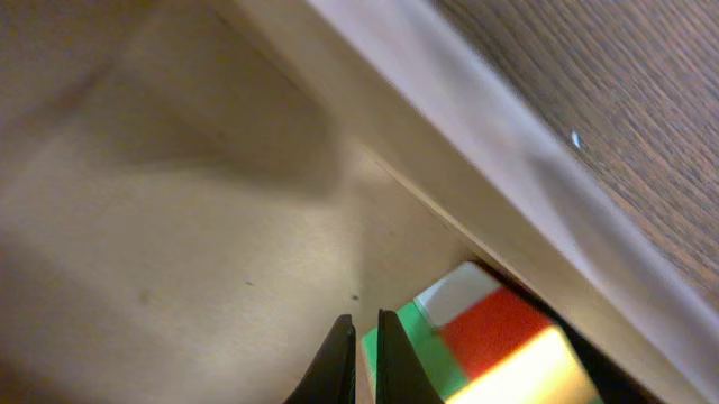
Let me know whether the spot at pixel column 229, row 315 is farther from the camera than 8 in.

No.

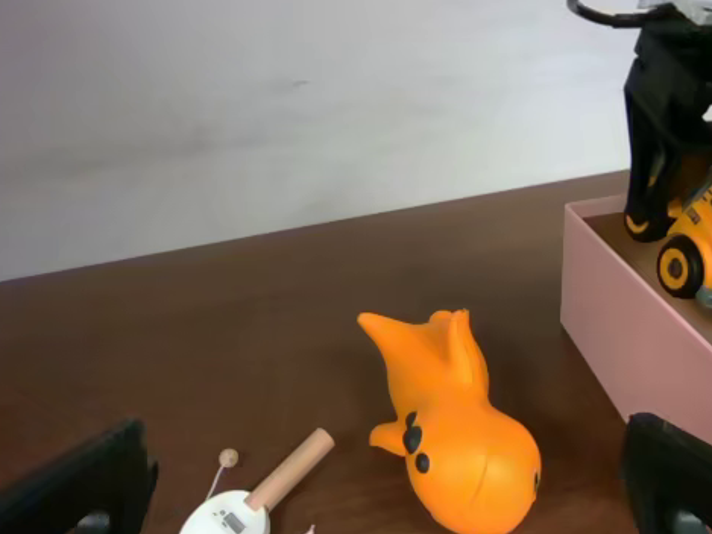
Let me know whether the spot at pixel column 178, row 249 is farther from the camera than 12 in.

Yes.

